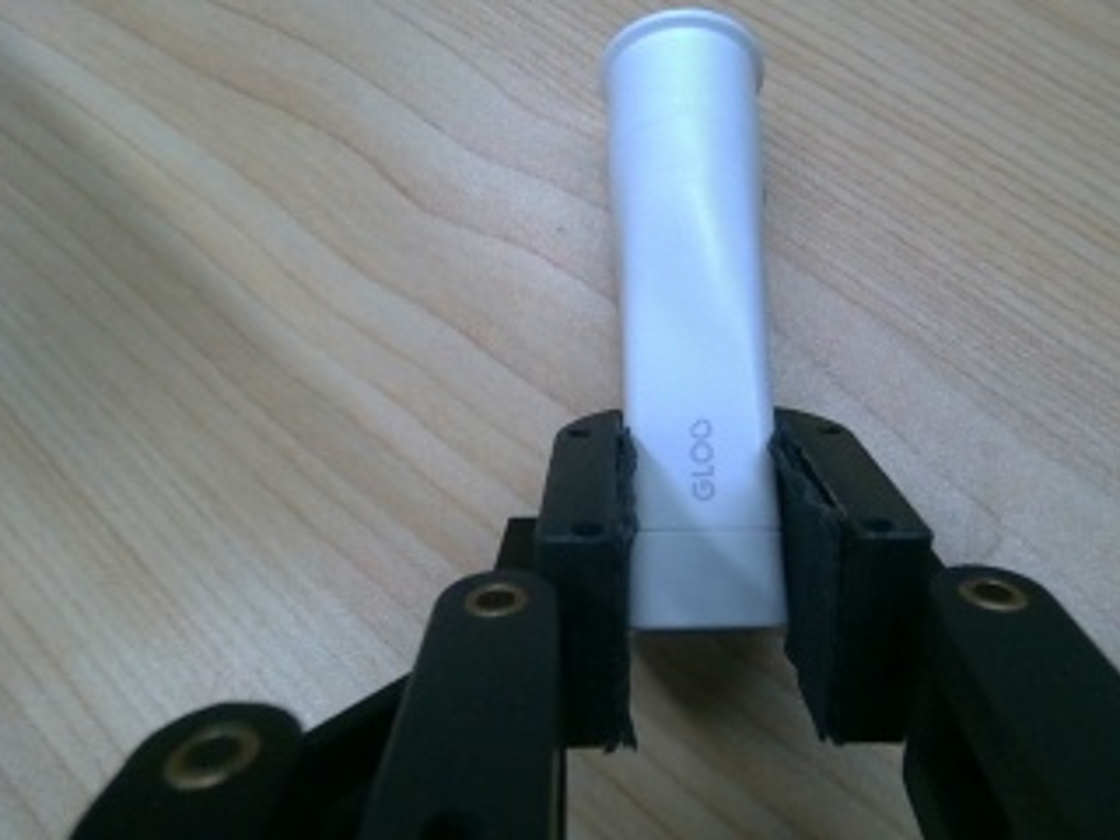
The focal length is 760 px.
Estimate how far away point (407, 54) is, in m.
0.144
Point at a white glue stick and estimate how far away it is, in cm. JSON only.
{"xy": [680, 61], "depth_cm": 9.2}
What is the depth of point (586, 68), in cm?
14.3
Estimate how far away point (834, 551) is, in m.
0.070
